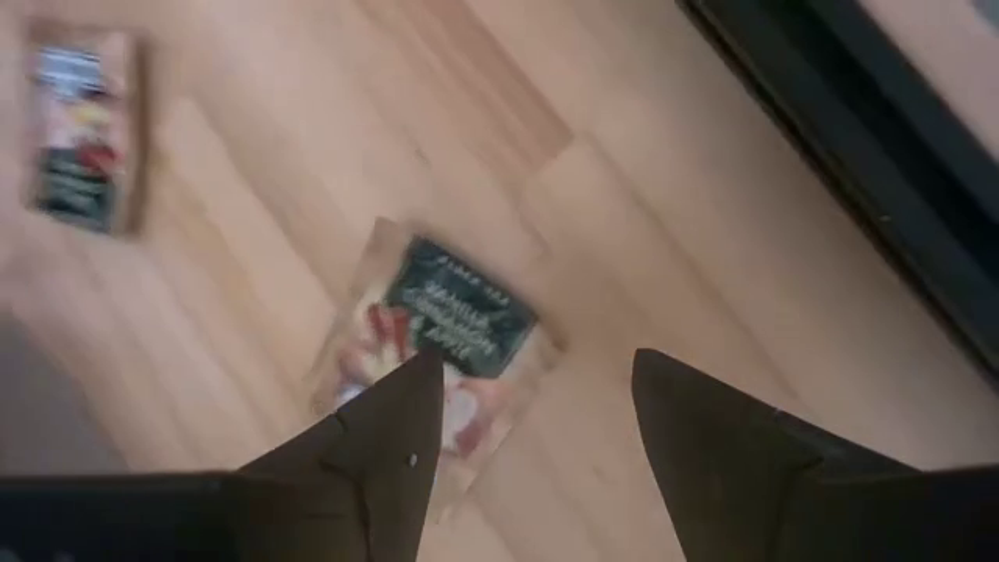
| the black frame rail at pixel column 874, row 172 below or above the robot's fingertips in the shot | above |
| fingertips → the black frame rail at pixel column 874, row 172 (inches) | 3 |
